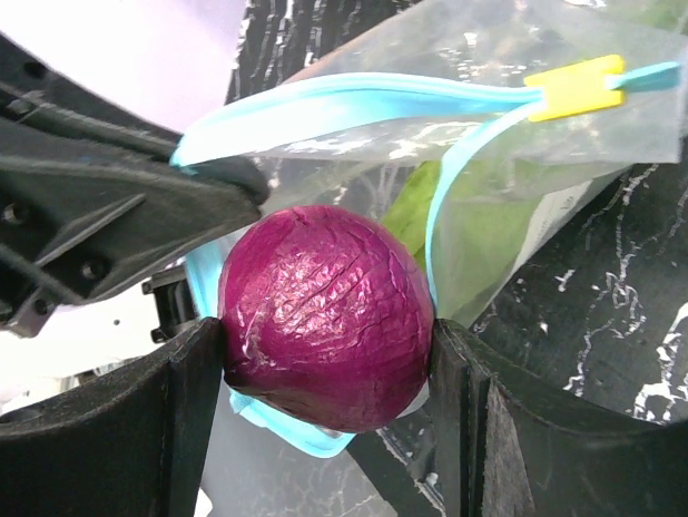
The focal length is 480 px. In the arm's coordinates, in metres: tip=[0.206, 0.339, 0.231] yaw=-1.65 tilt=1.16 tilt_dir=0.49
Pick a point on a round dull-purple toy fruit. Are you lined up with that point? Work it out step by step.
Round dull-purple toy fruit: at (325, 303)
Spot straight below the gripper: (327, 327)
Gap right in the image ≈ 0.018 m
Gap up in the image ≈ 0.008 m
Image right, in the arm's axes = (cos(yaw), sin(yaw)) = (cos(-1.65), sin(-1.65)) = (-0.079, -0.997)
Image up, in the arm's axes = (-sin(yaw), cos(yaw)) = (0.997, -0.079)
Move = gap right · image right + gap up · image up = 0.018 · (-0.079, -0.997) + 0.008 · (0.997, -0.079) = (0.007, -0.019) m
New position = tip + move = (0.206, 0.339) + (0.007, -0.019) = (0.213, 0.320) m
Distance to move = √(0.007² + (-0.019)²) = 0.02025 m
Lined up (within 0.02 m)? 0.02025 ≥ 0.02, so no
